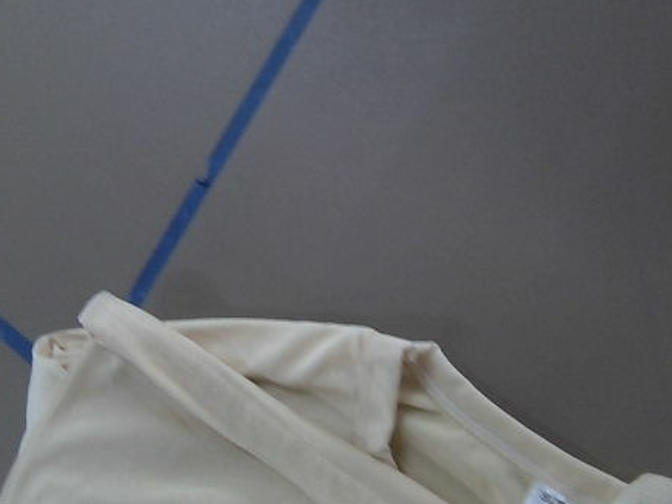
Query: How far from the camera would you say the spot at pixel (396, 67) is in cm? Digits only.
Result: 33.1
Query: What's the distance from my viewpoint to the spot at pixel (429, 227) in cm? Digits only.
Result: 31.4
Query: From this vantage point, how far off is the spot at pixel (256, 275) in cm? Digits only.
Result: 33.5
Query: Tell me the distance from the camera to the spot at pixel (347, 359). Give it in cm. Digits only.
Result: 27.7
Query: Which has the larger distance to the camera, the spot at pixel (11, 159) or the spot at pixel (586, 449)?
Result: spot at pixel (11, 159)
Query: Please report the distance between the lens and the spot at pixel (5, 154). Give it in cm. Digits only.
Result: 40.3
Query: What distance separates the spot at pixel (11, 159) from the spot at pixel (256, 275) in cm? Digits only.
Result: 16.8
Query: I need the actual distance from the spot at pixel (429, 227) to the spot at pixel (5, 154), not the on-screen one. Give it in cm. Digits only.
Result: 24.5
